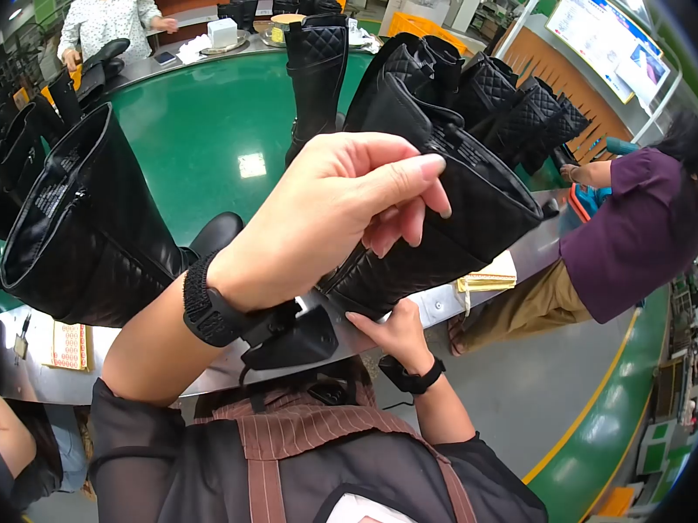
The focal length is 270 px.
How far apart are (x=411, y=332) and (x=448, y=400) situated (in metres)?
0.125

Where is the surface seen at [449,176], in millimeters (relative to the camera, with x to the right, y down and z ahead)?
(62, -51, 150)

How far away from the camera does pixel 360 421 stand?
9.01 inches

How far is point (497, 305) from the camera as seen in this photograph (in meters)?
0.978

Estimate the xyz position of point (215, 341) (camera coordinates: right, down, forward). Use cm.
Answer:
(-7.4, 4.5, 13.2)

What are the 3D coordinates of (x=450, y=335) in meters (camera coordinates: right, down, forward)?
(0.526, 0.383, 1.281)

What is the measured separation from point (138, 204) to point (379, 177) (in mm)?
209

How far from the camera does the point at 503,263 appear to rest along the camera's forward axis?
53.8cm

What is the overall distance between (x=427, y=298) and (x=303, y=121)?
39.4 cm

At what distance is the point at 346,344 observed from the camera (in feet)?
1.471

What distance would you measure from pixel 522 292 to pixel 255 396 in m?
0.892

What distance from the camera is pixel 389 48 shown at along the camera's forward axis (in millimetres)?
323

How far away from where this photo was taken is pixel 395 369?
0.380m

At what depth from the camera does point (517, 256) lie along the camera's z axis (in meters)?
1.341

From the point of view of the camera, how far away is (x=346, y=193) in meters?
0.111

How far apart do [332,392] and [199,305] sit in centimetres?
39.4

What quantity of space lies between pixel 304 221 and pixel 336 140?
1.84 inches

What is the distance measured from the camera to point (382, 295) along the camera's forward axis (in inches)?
12.69
